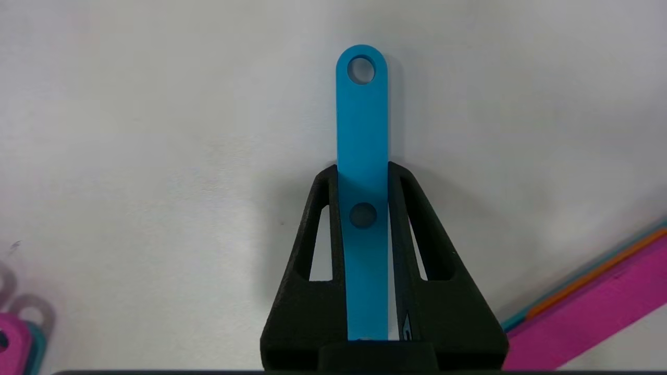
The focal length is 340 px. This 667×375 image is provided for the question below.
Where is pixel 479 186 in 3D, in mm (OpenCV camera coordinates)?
(56, -2, 132)

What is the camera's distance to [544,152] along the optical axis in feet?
0.428

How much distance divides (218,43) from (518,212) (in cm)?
13.1

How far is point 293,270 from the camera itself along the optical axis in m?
0.087

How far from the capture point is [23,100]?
0.408ft

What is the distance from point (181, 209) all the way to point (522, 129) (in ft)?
0.441

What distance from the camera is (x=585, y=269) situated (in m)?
0.134

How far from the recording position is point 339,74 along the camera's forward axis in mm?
116

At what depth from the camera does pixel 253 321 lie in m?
0.136

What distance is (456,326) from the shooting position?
7.3cm

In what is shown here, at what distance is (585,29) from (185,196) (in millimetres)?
164

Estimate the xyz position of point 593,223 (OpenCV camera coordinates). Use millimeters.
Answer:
(102, 13, 133)

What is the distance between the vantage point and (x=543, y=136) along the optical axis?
0.426ft

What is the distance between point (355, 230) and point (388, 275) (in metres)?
0.026

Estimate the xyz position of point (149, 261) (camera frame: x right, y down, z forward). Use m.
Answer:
(-0.073, 0.027, 0.132)

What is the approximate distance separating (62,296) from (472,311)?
5.95 inches

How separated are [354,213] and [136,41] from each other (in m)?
0.102

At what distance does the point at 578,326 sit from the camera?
0.122 meters
